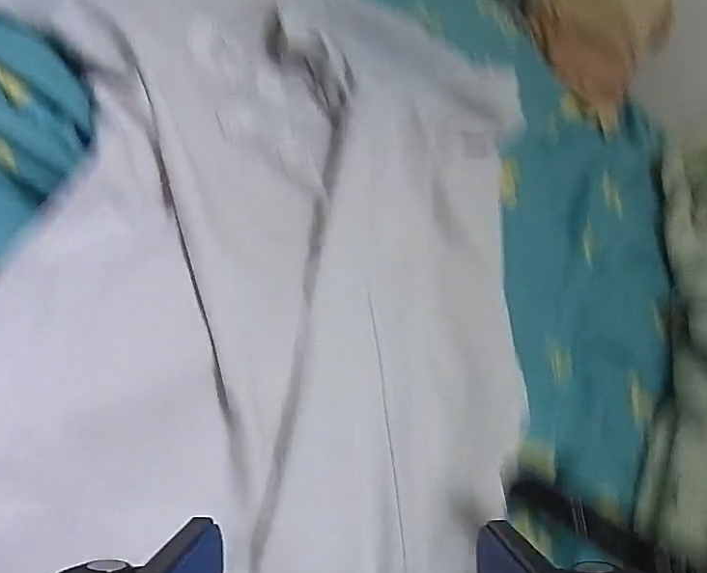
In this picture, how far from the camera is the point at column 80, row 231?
Roughly 28.1 cm from the viewpoint.
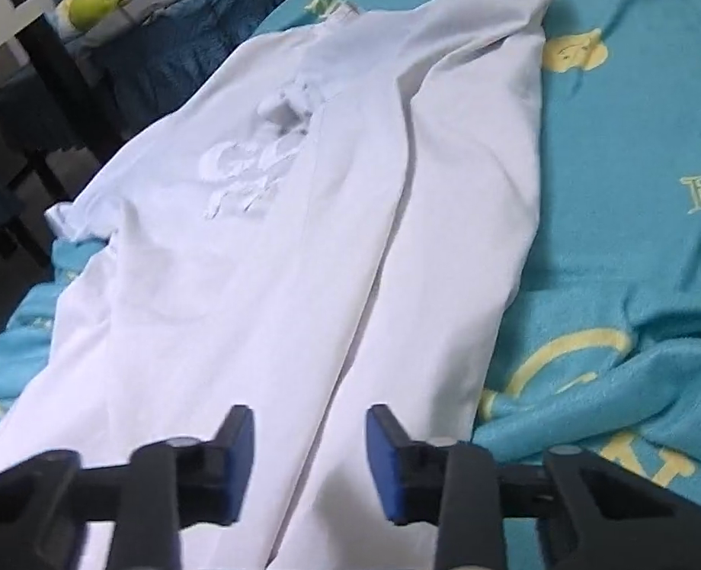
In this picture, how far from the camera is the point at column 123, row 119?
Roughly 116.4 cm from the viewpoint.
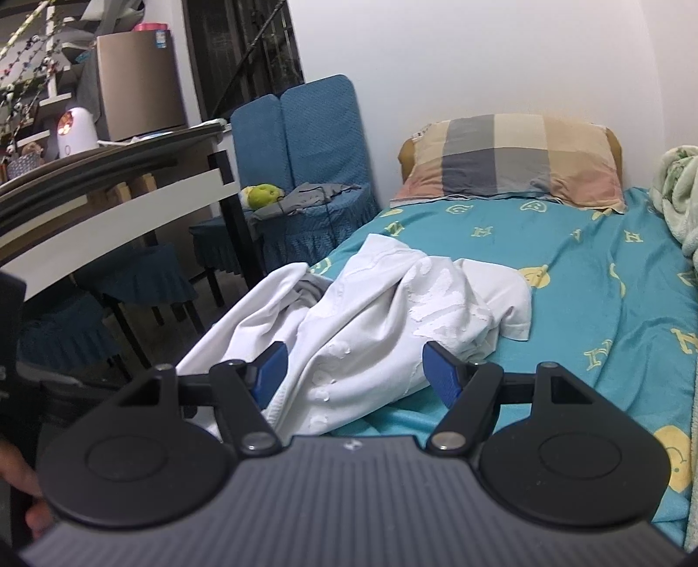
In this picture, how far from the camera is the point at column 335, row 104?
Roughly 131.6 cm from the viewpoint.
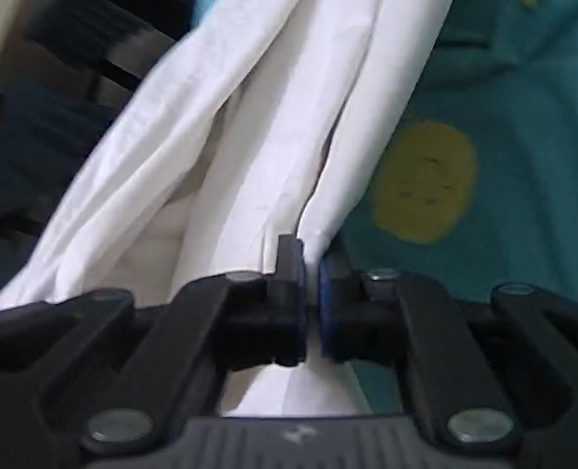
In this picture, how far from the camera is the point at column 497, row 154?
Roughly 30.8 cm from the viewpoint.
